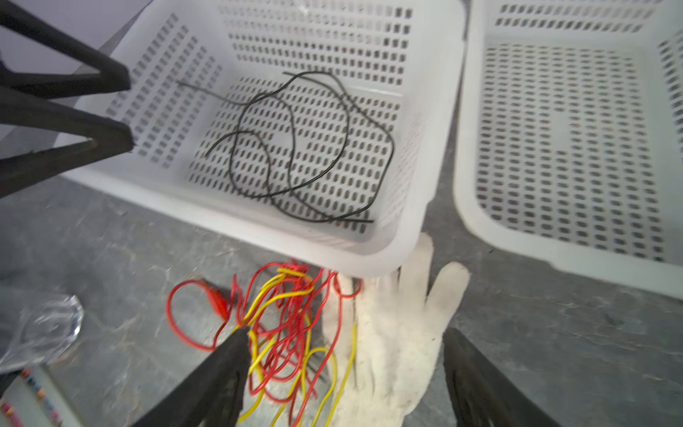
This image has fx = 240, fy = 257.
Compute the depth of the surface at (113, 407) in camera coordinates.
9.6 inches
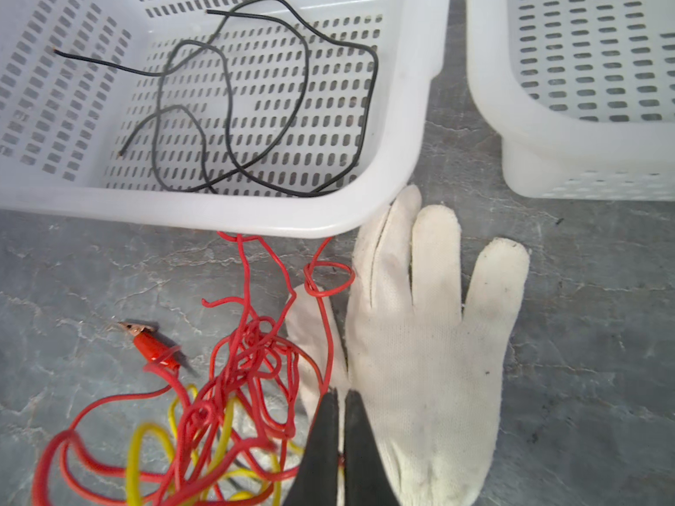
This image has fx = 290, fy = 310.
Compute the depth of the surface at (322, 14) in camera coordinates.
10.0 inches
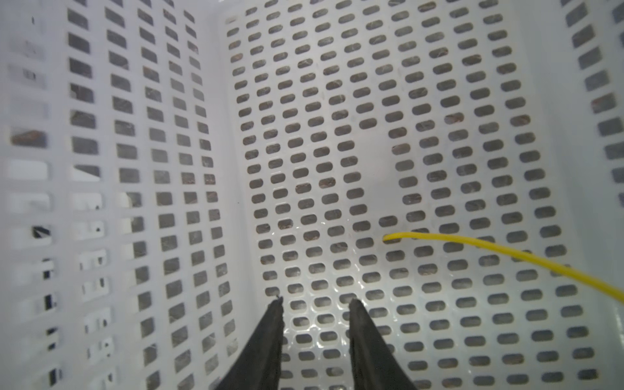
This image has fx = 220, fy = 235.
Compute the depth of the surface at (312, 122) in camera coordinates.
5.7 inches
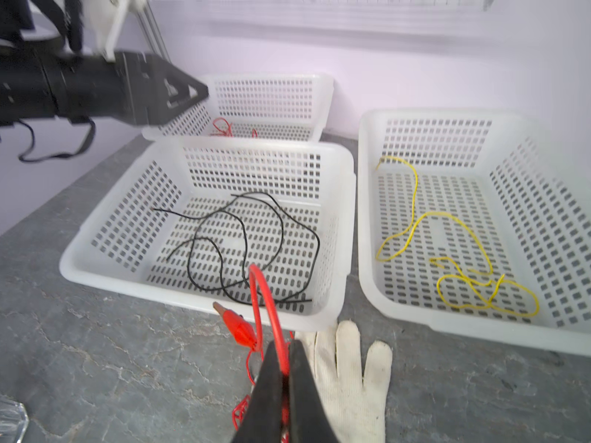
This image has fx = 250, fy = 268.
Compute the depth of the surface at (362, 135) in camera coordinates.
15.9 inches
